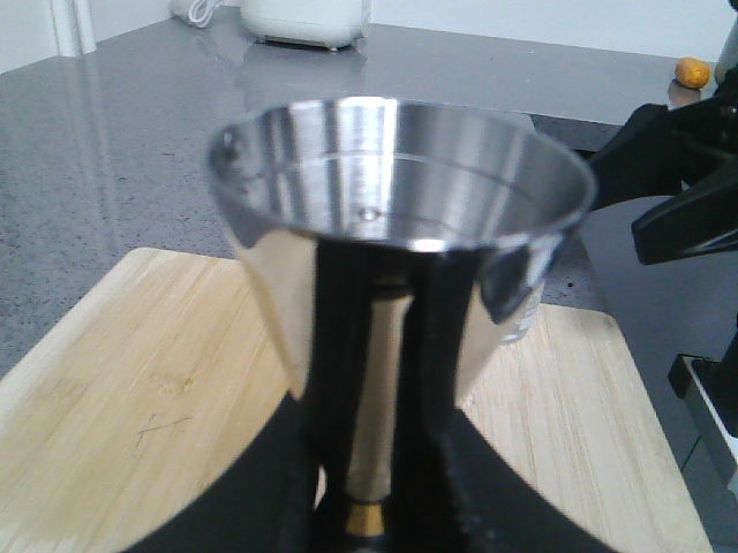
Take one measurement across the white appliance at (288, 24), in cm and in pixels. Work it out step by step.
Real size ≈ 20.2 cm
Endpoints: (245, 24), (364, 24)
Apparent size = 364 − 245 = 119 px
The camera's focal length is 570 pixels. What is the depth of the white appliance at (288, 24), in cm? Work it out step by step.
Distance from the camera = focal length × real size ÷ apparent size = 570 × 20.2 ÷ 119 = 96.8 cm
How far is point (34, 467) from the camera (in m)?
0.20
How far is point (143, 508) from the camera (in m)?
0.20
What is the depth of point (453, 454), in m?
0.08
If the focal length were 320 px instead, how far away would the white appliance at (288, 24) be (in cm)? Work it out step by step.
Distance from the camera = focal length × real size ÷ apparent size = 320 × 20.2 ÷ 119 = 54.3 cm
